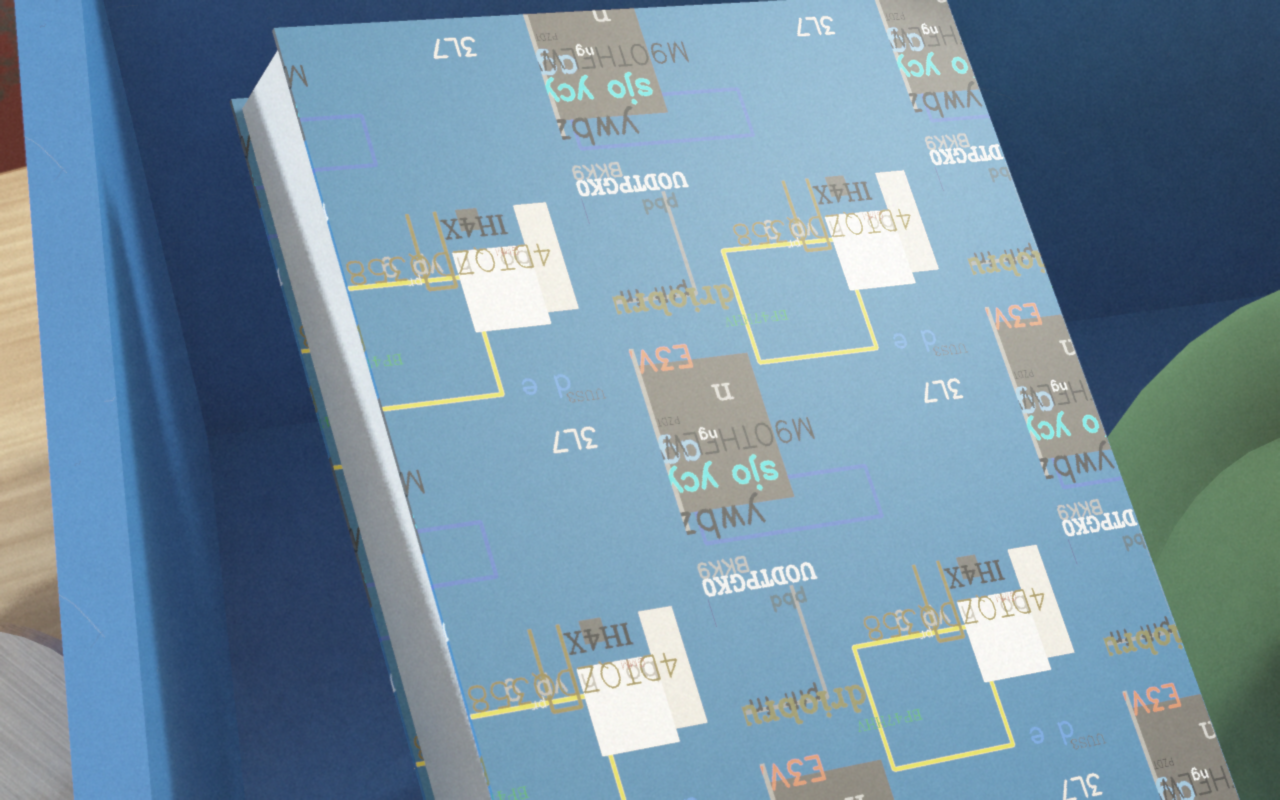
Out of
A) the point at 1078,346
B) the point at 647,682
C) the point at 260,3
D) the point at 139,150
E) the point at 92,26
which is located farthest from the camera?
the point at 1078,346

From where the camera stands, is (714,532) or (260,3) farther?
(260,3)

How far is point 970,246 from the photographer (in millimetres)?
535

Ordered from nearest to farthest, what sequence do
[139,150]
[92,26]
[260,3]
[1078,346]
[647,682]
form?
[647,682] → [92,26] → [260,3] → [139,150] → [1078,346]

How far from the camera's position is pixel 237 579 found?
0.691 metres

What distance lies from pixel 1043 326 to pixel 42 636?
0.245 metres

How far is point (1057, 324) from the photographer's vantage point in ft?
1.757

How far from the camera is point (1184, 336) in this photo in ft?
2.384

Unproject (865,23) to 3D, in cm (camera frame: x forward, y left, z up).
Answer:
(54.6, -4.2, 7.0)

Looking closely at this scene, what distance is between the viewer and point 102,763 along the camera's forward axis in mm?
437

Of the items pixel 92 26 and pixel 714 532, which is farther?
pixel 92 26

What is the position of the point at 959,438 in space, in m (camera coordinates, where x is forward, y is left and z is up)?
(0.516, -0.056, -0.007)

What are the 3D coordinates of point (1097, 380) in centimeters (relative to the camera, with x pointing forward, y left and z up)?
(72.0, -11.1, 0.5)

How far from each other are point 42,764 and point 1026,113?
0.254 metres

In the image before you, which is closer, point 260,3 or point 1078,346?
point 260,3

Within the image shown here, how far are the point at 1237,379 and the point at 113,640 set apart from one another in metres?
0.229

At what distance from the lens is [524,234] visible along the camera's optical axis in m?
0.495

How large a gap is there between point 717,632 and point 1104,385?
0.264 metres

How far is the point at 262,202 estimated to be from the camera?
1.659ft

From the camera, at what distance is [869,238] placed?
0.526 metres

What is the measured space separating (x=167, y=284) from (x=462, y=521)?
0.187 meters

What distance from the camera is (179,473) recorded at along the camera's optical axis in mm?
592
